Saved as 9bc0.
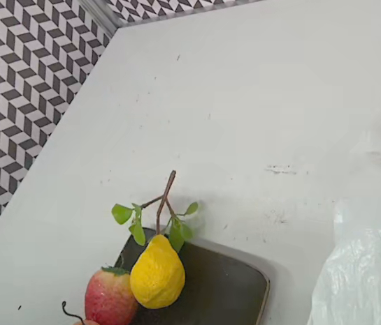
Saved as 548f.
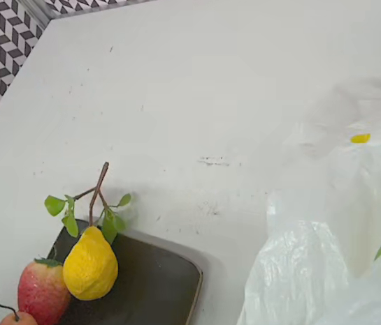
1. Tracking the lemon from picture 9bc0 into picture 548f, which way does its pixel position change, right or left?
left
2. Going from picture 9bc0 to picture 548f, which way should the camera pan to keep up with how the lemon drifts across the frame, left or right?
left
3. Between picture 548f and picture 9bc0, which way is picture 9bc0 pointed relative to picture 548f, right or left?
left
